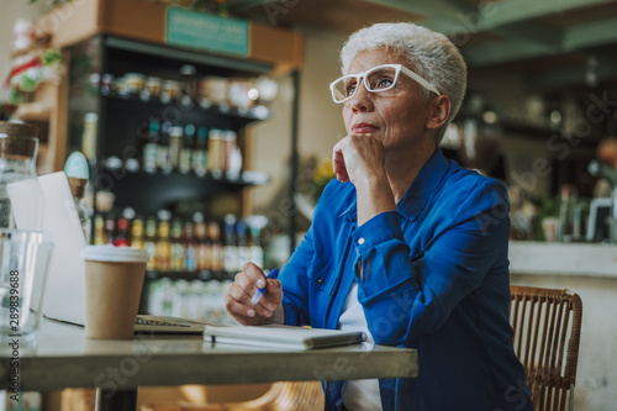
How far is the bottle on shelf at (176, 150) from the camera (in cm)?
473.8
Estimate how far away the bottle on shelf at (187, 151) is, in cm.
481.1
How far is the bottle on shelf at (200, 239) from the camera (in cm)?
477.7
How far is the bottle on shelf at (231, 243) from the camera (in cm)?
488.7
